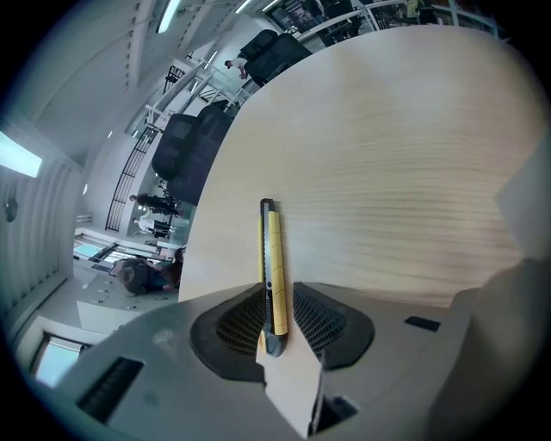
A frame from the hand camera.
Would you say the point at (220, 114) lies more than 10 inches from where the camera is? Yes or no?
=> Yes.
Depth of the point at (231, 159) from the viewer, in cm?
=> 32.2 centimeters, roughly.
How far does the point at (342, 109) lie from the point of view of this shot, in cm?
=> Maybe 14.1 centimeters.
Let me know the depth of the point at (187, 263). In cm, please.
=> About 36.4 centimeters.
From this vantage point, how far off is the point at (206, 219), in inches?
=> It's roughly 12.8 inches from the lens.
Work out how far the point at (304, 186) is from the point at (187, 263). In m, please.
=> Roughly 0.434 meters.
